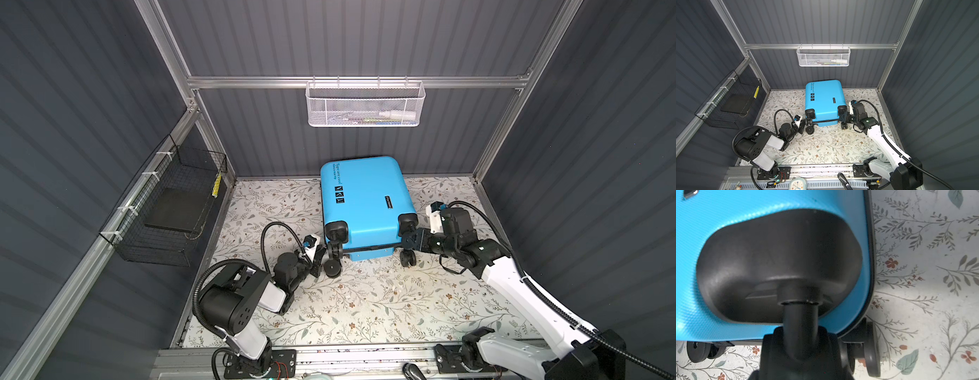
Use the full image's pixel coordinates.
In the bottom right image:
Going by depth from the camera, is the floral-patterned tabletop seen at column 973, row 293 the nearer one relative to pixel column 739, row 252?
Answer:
nope
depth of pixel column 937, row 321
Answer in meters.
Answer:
The depth is 0.24 meters.
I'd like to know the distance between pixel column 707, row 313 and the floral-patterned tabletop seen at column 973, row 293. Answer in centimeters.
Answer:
About 27 centimeters.
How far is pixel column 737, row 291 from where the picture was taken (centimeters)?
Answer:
Roughly 7 centimeters.
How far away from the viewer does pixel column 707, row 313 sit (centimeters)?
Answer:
Depth: 8 centimeters.
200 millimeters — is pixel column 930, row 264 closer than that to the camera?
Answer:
nope
